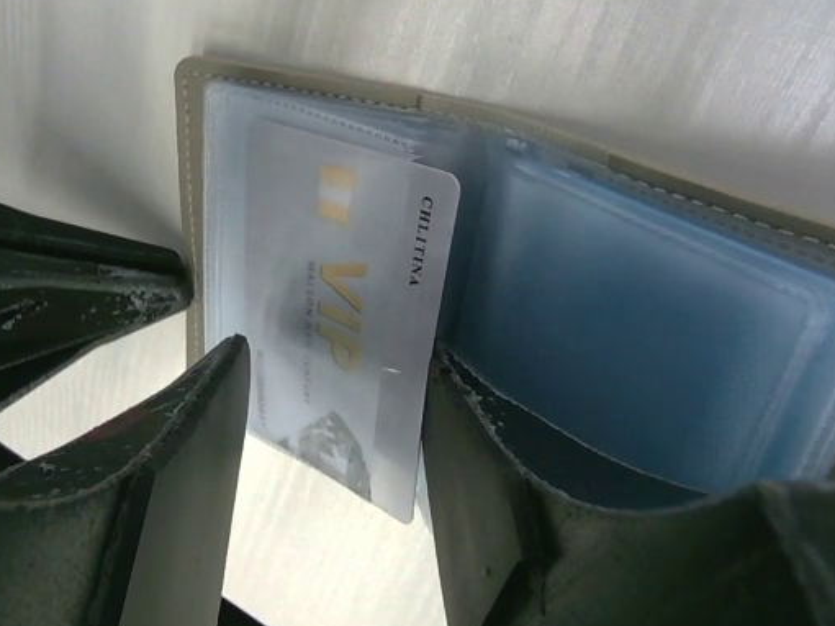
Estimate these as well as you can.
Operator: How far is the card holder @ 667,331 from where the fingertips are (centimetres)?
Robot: 7.1 cm
